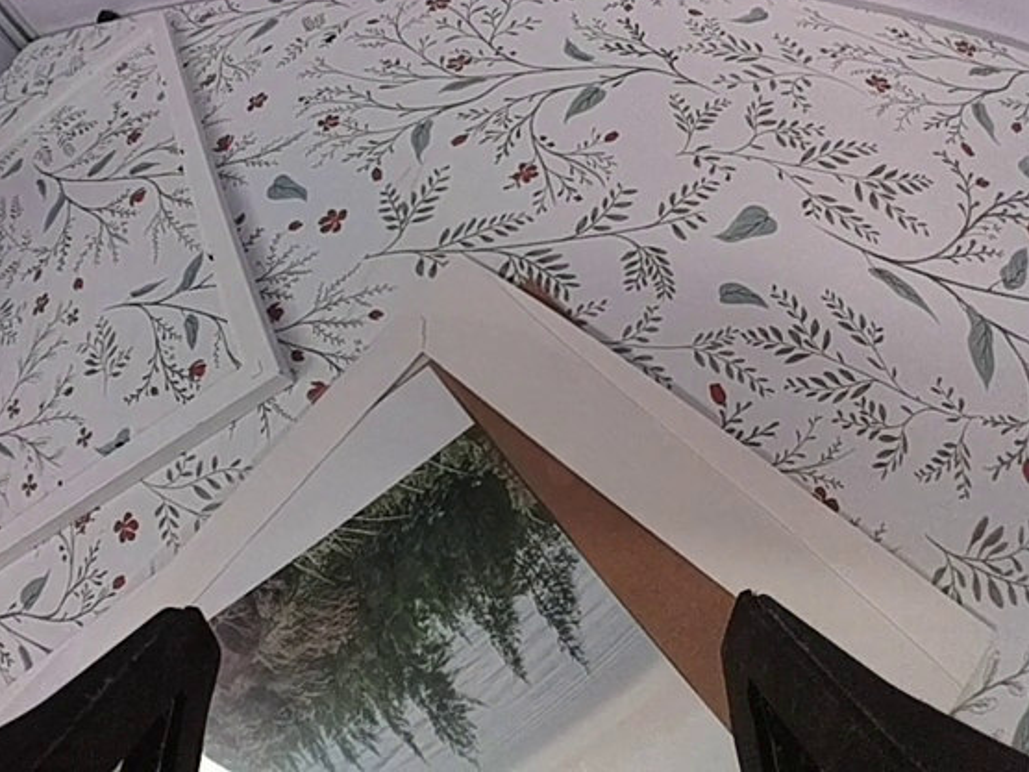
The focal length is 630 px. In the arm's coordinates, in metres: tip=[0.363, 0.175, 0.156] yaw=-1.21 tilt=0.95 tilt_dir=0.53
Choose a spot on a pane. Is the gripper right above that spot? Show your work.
Pane: at (443, 634)
Where the gripper would land: (558, 636)
Gap right in the image ≈ -0.045 m
Gap up in the image ≈ 0.002 m
Image right, in the arm's axes = (cos(yaw), sin(yaw)) = (cos(-1.21), sin(-1.21)) = (0.353, -0.936)
Image up, in the arm's axes = (-sin(yaw), cos(yaw)) = (0.936, 0.353)
Move = gap right × image right + gap up × image up = -0.045 × (0.353, -0.936) + 0.002 × (0.936, 0.353) = (-0.014, 0.043) m
Goal = tip + move = (0.363, 0.175) + (-0.014, 0.043) = (0.349, 0.218) m
Distance to move = √((-0.014)² + 0.043²) = 0.045 m
Lined up (within 0.02 m)? 0.045 ≥ 0.02, so no
